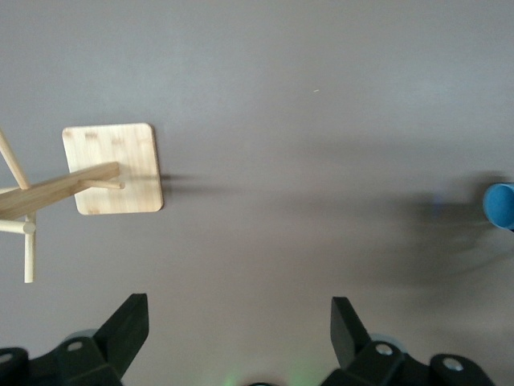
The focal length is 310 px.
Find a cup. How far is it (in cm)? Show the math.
Position in the image: (499, 205)
Endpoints: (498, 183), (498, 227)
Size in the image = 227 - 183 = 44 px
Physical size ~ 7.7 cm
Depth = focal length * physical size / size in the image = 310 * 7.7 / 44 = 54.2 cm
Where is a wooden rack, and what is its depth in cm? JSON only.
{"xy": [113, 170], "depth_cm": 54.0}
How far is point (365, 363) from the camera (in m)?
0.098
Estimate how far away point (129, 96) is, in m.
0.539
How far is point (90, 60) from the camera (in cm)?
52.5
